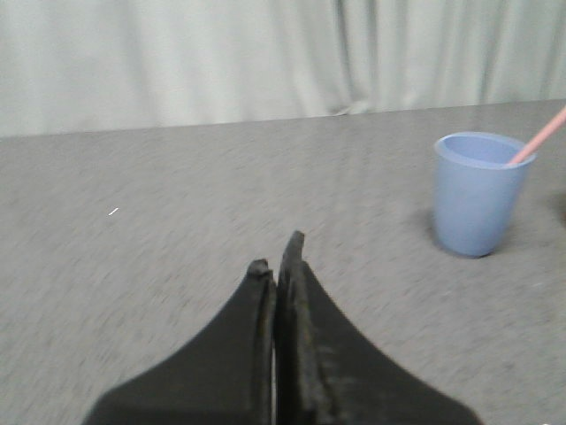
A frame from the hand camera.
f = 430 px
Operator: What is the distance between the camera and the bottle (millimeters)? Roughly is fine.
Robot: not in the image
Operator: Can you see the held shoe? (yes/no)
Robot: no
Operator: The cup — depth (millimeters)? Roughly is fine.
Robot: 378 mm
